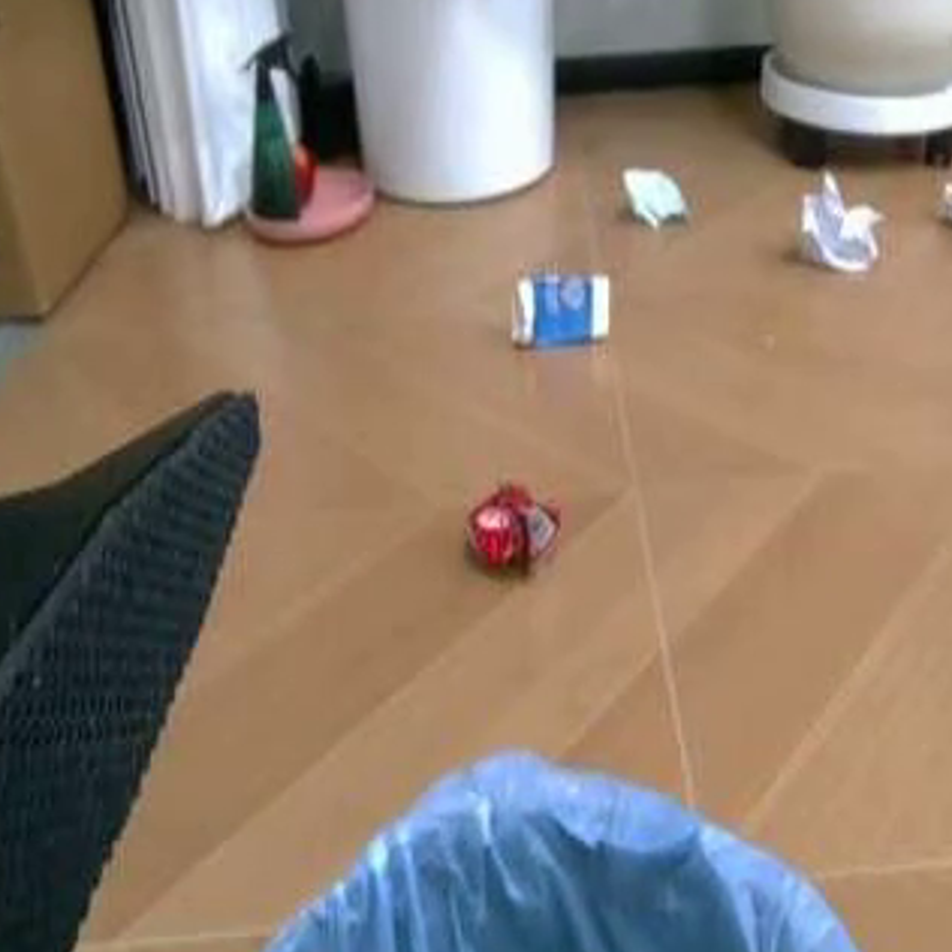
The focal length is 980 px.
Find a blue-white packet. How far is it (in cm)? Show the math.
Position in the image: (561, 308)
Opposite edges: (513, 310), (607, 310)
Apparent span = 607 - 513 = 94 px
Real span ≈ 12.0 cm
Depth = focal length × real span / apparent span = 980 × 12.0 / 94 = 125.1 cm
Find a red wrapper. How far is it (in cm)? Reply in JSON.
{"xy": [510, 531], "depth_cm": 91.3}
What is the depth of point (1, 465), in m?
1.109
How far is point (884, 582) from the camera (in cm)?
90.2
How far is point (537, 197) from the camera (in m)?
1.652
